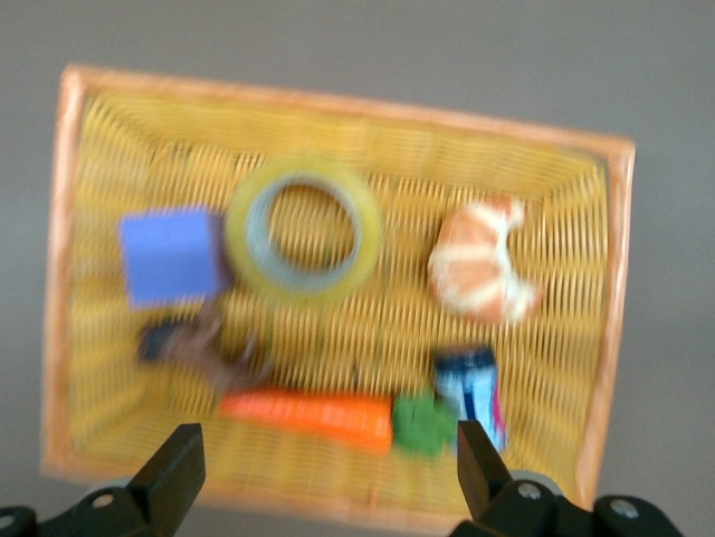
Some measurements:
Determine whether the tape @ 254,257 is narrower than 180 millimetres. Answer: yes
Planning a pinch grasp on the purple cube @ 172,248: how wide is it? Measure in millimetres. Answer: 65 millimetres
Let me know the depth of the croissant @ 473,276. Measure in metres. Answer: 0.306 metres
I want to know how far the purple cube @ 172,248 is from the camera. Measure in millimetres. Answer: 293 millimetres
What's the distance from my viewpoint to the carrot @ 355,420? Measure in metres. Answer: 0.329 metres
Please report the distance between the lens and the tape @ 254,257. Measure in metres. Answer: 0.312 metres
